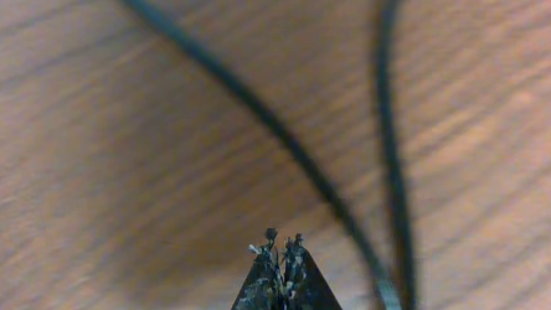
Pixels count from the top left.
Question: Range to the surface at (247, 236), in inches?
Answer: 4.6

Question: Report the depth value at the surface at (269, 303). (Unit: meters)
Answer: 0.074

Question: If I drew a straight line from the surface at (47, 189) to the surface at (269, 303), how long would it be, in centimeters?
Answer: 7.7

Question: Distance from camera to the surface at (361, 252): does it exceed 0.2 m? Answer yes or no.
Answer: No

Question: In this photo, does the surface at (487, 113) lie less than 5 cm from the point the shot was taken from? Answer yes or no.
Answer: No

